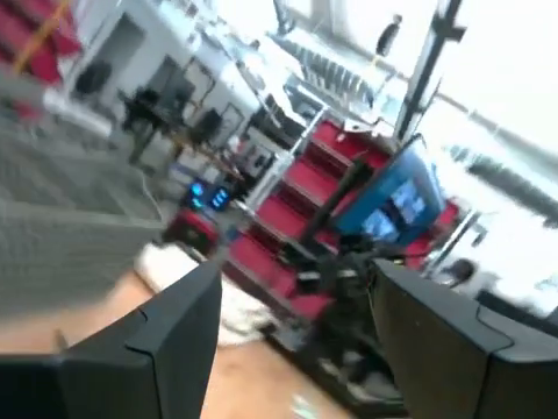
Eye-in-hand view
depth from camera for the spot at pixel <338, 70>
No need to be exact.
4.7 m.
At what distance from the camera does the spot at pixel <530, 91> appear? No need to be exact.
3.8 m.
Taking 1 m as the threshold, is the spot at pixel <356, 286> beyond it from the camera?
Nope.
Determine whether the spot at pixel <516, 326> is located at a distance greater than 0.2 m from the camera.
Nope.
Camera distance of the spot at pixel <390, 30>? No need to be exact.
4.0 m.
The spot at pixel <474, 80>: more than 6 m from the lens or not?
Nope.
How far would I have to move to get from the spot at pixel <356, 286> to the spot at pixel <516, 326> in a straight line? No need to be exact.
0.6 m.
